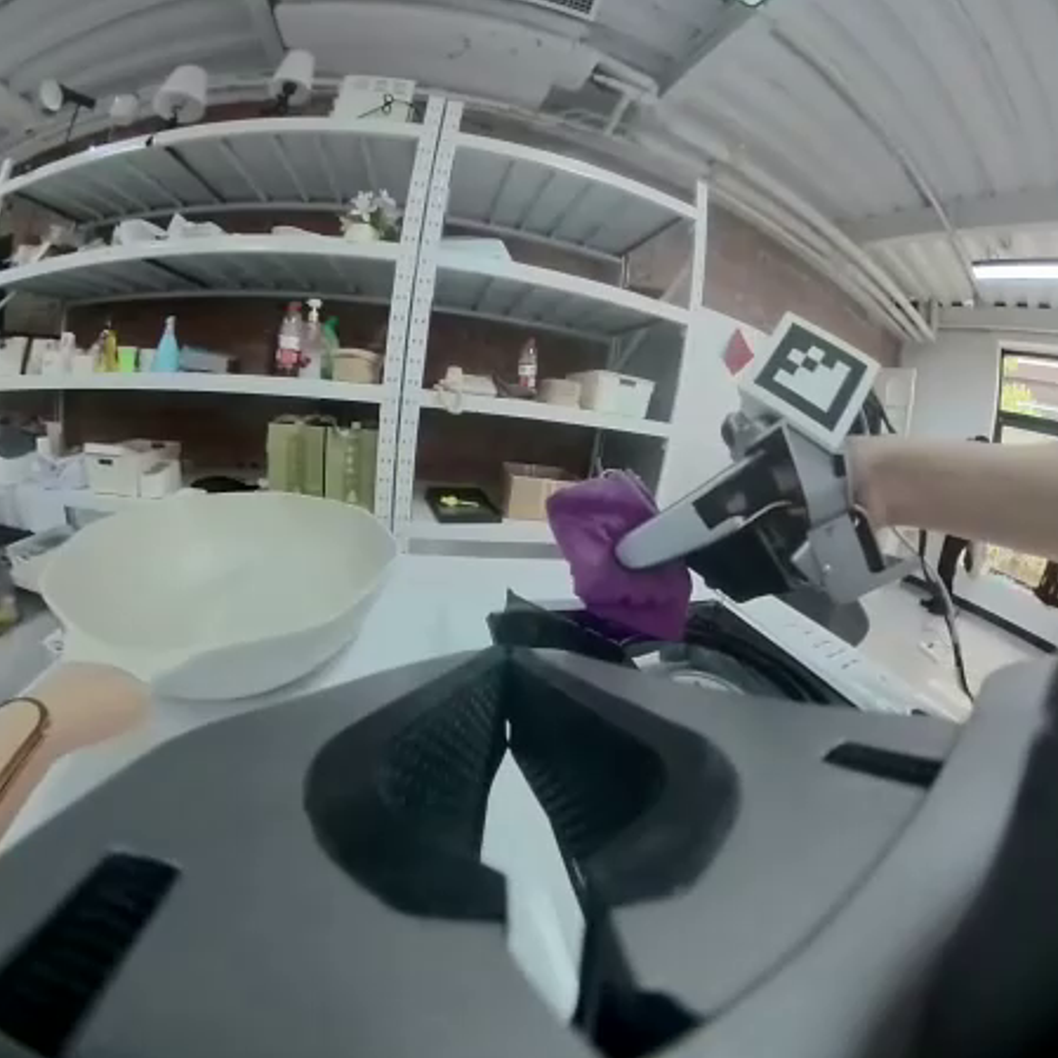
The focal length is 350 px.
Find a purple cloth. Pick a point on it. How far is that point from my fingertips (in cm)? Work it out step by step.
Where the fingertips would meet: at (521, 643), depth ≈ 11.0 cm
Purple cloth: at (597, 512), depth ≈ 23.3 cm
Forward = object depth − fingertip depth = 23.3 − 11.0 = 12.3 cm
Right of the fingertips ≈ 5.9 cm
Down from the fingertips ≈ -3.1 cm
Distance = √(forward² + right² + down²) = √(12.3² + 5.9² + (-3.1)²) = 14.0 cm
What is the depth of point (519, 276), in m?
1.02
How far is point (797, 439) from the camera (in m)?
0.15
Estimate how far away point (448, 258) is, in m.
0.96
